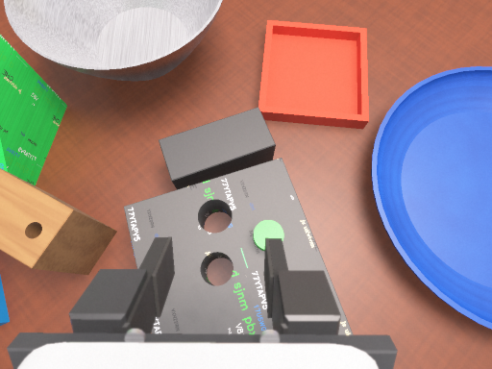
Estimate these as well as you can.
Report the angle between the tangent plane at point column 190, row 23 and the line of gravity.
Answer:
37 degrees.
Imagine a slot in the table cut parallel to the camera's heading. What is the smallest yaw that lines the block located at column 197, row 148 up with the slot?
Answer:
68 degrees.
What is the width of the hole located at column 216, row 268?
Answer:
2.1 centimetres.
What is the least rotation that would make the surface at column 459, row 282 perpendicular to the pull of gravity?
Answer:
23 degrees.
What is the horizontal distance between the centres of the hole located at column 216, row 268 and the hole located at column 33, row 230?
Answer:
10.4 centimetres.
